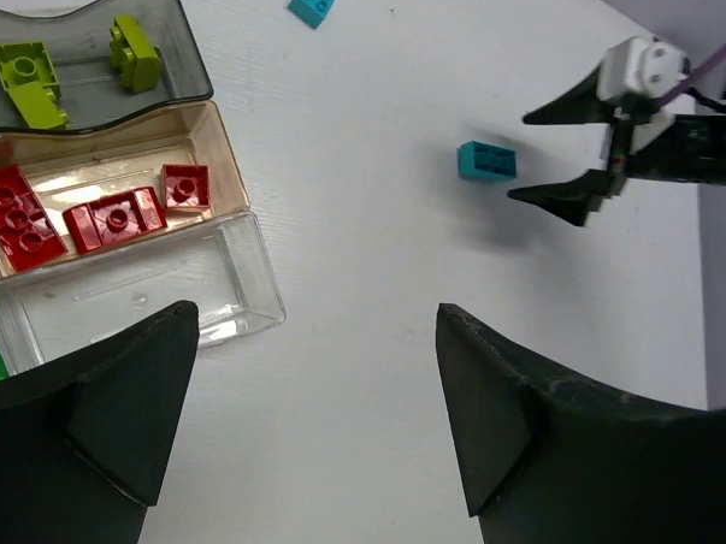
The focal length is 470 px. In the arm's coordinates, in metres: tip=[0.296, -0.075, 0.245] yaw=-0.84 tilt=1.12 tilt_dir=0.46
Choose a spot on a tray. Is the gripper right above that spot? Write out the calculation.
Tray: at (71, 171)
Going straight down, the gripper lands at: (172, 325)
Error right in the image ≈ -0.076 m
Error up in the image ≈ 0.106 m
Image right, in the arm's axes = (cos(yaw), sin(yaw)) = (cos(-0.84), sin(-0.84)) = (0.667, -0.745)
Image up, in the arm's axes = (-sin(yaw), cos(yaw)) = (0.745, 0.667)
Move = error right · image right + error up · image up = -0.076 · (0.667, -0.745) + 0.106 · (0.745, 0.667) = (0.028, 0.127) m
New position = tip + move = (0.296, -0.075) + (0.028, 0.127) = (0.324, 0.052) m
Distance to move = √(0.028² + 0.127²) = 0.130 m
Lined up (within 0.02 m)? 0.130 ≥ 0.02, so no
